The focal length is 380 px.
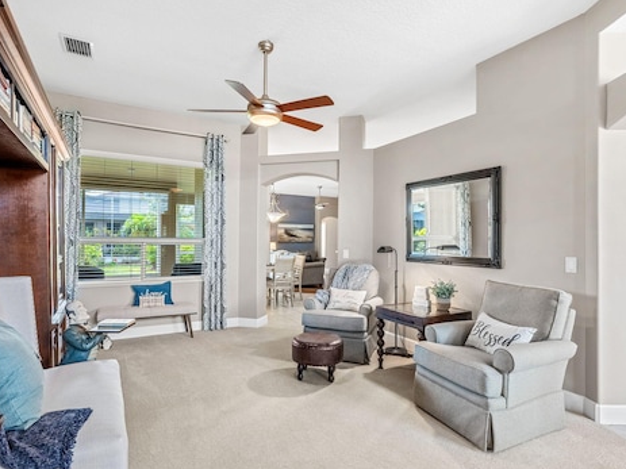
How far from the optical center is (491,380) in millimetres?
2395

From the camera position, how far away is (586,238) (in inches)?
117

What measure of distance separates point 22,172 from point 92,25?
1391 millimetres

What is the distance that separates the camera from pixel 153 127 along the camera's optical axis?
17.5 feet

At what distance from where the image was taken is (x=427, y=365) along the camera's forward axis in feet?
9.54

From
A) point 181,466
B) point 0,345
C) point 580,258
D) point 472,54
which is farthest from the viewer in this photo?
point 472,54

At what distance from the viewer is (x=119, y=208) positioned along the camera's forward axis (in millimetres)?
5280

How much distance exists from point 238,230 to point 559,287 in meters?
4.27

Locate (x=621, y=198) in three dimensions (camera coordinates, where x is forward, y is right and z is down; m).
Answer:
(2.87, 2.32, -0.27)

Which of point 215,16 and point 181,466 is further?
point 215,16

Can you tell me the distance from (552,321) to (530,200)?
3.80 ft

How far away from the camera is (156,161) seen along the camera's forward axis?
5.43 metres

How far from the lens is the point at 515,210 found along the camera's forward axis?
3.53 meters

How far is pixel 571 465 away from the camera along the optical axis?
226 centimetres

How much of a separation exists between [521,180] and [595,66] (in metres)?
0.99

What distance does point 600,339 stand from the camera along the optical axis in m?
2.88

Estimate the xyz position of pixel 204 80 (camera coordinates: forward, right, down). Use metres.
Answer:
(4.38, -1.24, -1.76)

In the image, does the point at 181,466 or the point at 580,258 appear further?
the point at 580,258

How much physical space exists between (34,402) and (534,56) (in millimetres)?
4360

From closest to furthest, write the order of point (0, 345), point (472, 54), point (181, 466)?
point (0, 345) < point (181, 466) < point (472, 54)

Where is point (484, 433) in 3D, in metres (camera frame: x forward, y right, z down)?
(2.39, 1.09, 1.27)

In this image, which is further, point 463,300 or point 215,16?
point 463,300

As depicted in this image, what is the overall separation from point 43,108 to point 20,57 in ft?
2.93
